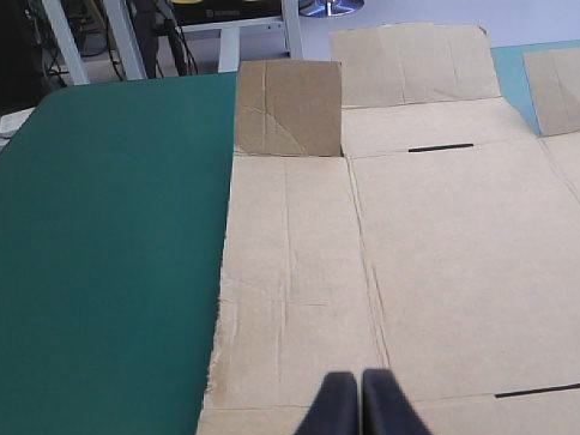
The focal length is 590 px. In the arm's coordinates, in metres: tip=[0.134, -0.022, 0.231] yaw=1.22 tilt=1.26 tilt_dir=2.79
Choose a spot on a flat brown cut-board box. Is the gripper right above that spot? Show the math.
Flat brown cut-board box: at (500, 275)
Spot straight below the gripper: below the image
Error right in the image ≈ 0.094 m
Error up in the image ≈ 0.214 m
Image right, in the arm's axes = (cos(yaw), sin(yaw)) = (cos(1.22), sin(1.22)) = (0.344, 0.939)
Image up, in the arm's axes = (-sin(yaw), cos(yaw)) = (-0.939, 0.344)
Move = error right · image right + error up · image up = 0.094 · (0.344, 0.939) + 0.214 · (-0.939, 0.344) = (-0.169, 0.162) m
Target = tip + move = (0.134, -0.022) + (-0.169, 0.162) = (-0.035, 0.140) m
Distance to move = √((-0.169)² + 0.162²) = 0.234 m
Lined up (within 0.02 m)? 0.234 ≥ 0.02, so no
